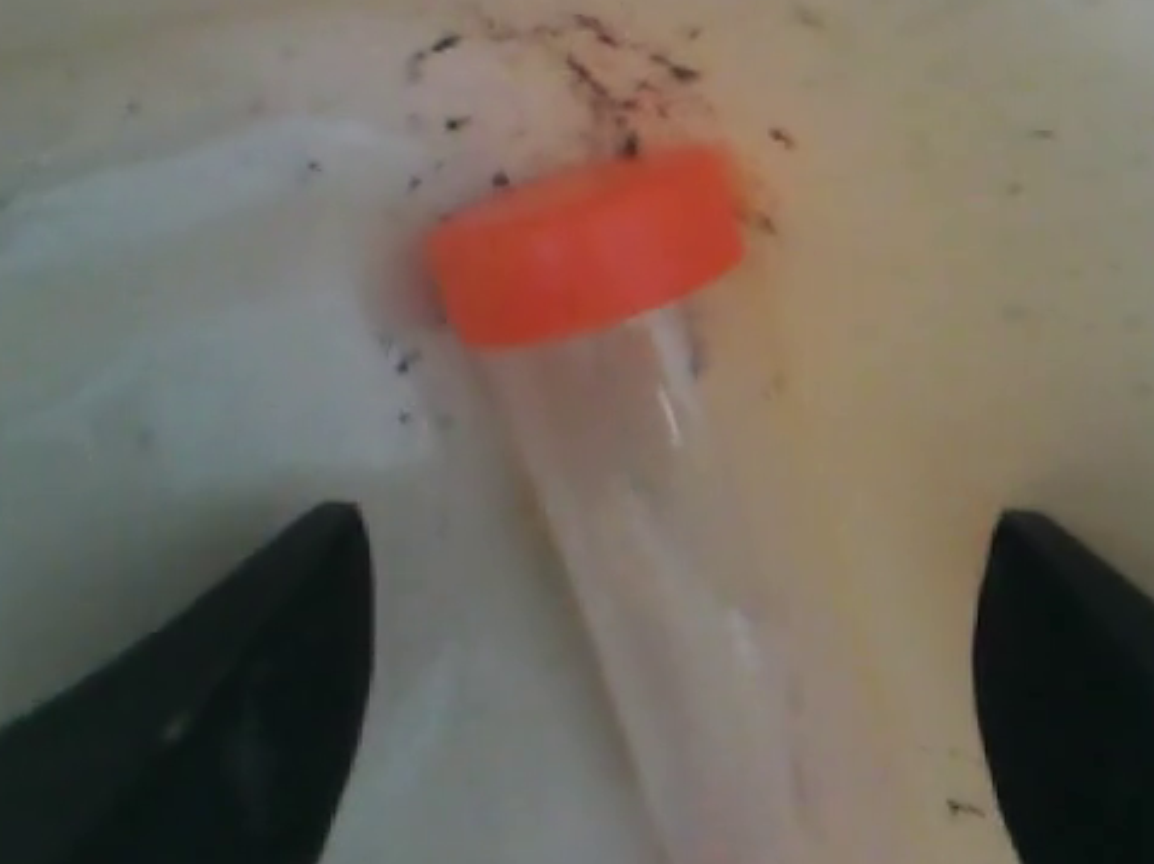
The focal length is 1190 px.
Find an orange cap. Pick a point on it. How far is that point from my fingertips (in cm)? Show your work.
Where the fingertips would meet: pixel (688, 587), depth ≈ 12.0 cm
Orange cap: pixel (583, 249), depth ≈ 11.9 cm
Ahead = object depth − fingertip depth = 11.9 − 12.0 = -0.1 cm
Right of the fingertips ≈ -1.1 cm
Down from the fingertips ≈ -3.4 cm
Straight-line distance = √(ahead² + right² + down²) = √((-0.1)² + (-1.1)² + (-3.4)²) = 3.6 cm
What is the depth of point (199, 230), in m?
0.122
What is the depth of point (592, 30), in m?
0.128
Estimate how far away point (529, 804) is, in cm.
13.8
